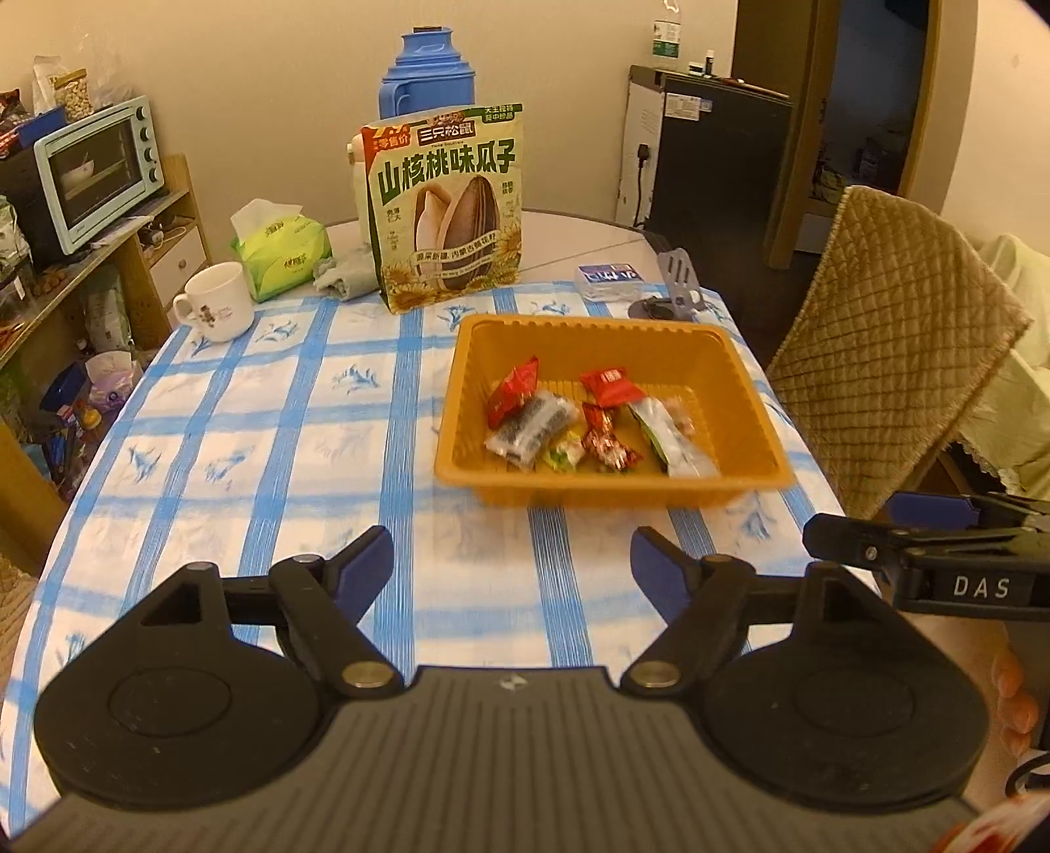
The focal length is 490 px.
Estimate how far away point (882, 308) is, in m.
0.656
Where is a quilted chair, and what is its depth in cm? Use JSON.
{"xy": [899, 340], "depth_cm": 63.0}
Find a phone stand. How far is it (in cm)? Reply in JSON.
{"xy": [676, 289], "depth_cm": 55.0}
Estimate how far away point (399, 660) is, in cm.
29.5
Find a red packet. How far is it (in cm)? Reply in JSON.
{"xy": [514, 399], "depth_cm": 43.2}
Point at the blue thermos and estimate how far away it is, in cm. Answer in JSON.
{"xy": [430, 71], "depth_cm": 50.8}
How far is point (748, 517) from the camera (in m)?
0.384
